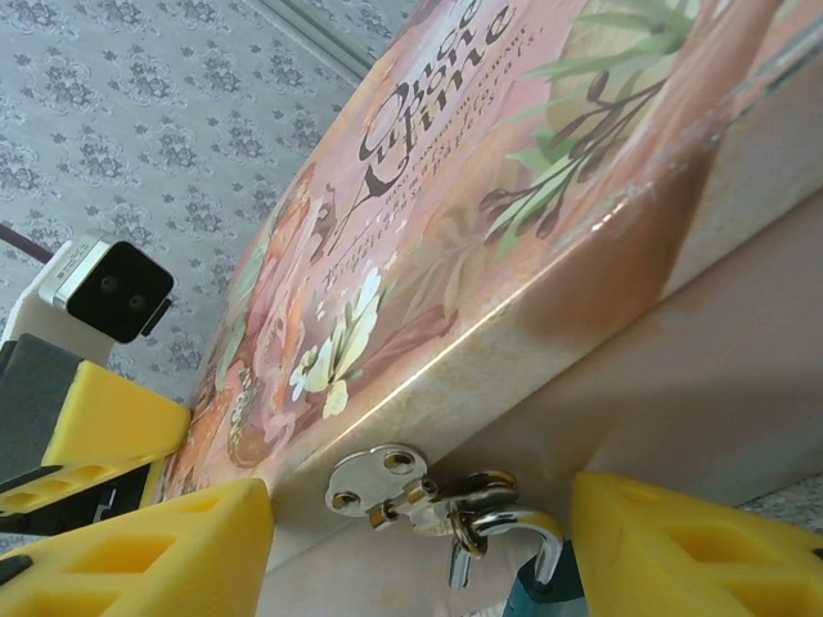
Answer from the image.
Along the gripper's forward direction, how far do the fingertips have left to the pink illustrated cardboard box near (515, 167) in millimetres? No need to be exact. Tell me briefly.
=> About 10 mm, forward only.
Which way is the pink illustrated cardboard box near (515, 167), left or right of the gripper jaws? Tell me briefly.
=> From what I can see, right.
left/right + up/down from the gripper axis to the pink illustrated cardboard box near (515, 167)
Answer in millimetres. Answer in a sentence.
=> Move the gripper 15 mm to the right and 59 mm up.
